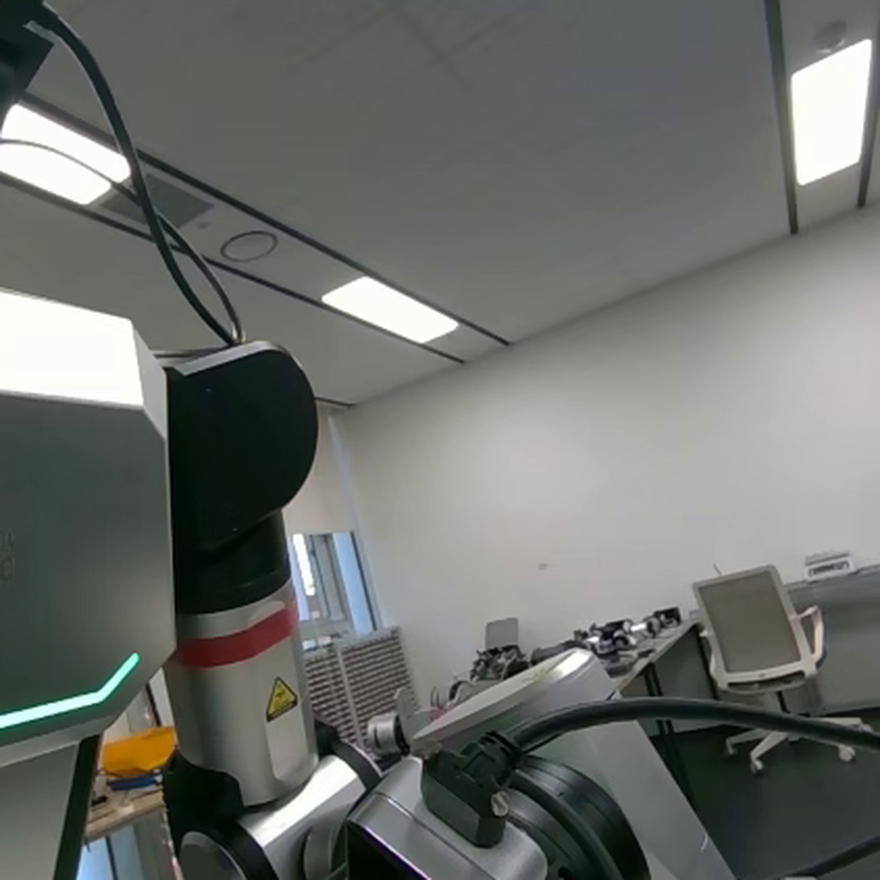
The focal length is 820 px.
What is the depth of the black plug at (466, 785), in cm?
18.0
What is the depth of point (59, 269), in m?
3.41
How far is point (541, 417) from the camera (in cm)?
527.1
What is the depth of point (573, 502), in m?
5.11
